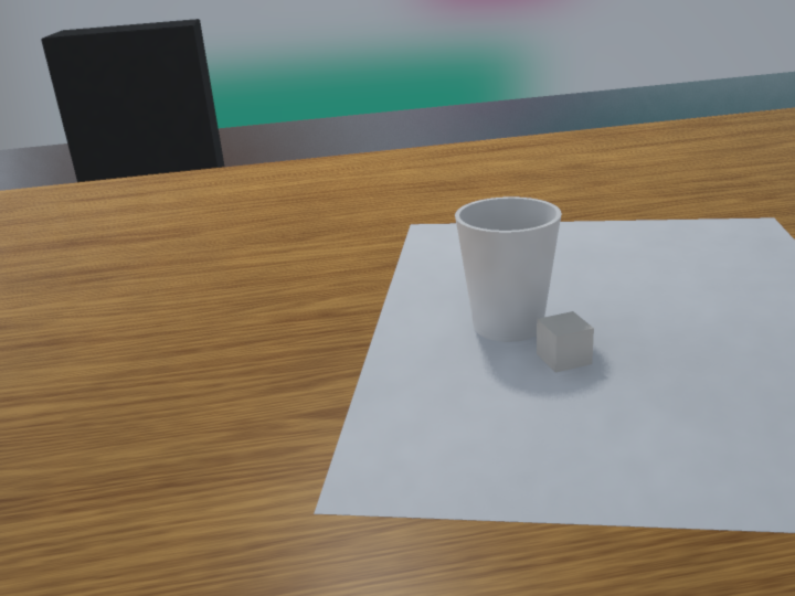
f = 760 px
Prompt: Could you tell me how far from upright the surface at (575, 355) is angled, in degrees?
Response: 0 degrees

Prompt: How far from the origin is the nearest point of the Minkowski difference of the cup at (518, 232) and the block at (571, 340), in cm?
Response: 1.7 cm

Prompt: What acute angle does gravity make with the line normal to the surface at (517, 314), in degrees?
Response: 83 degrees

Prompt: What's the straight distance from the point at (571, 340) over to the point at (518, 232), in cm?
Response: 7.8 cm

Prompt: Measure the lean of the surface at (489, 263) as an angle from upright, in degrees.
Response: 7 degrees

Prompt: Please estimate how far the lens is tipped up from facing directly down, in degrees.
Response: 65 degrees

